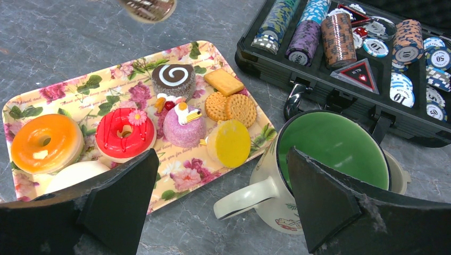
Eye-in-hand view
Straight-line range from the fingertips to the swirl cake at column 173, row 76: 18.8 centimetres.
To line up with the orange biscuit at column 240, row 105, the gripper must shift right.
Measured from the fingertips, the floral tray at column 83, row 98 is 26.0 centimetres away.
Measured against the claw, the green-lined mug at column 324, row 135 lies right.
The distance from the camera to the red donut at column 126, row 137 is 26.1 centimetres.
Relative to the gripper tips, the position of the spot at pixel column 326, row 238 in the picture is lower.
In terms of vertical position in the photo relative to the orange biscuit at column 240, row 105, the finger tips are further down.
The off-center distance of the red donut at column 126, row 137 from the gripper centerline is 11.0 centimetres to the left.
